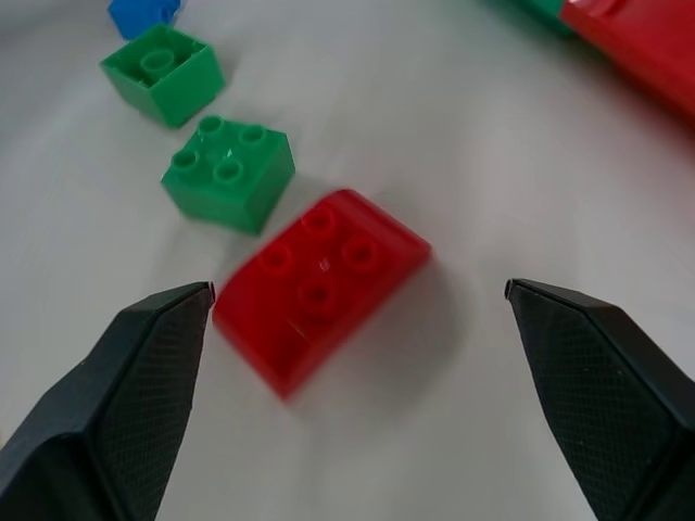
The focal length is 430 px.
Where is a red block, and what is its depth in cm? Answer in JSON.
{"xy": [305, 292], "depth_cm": 11.7}
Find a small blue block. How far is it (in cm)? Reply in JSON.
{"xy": [134, 16], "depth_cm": 20.2}
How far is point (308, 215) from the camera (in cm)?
12.9
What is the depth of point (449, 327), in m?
0.121
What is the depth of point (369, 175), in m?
0.154
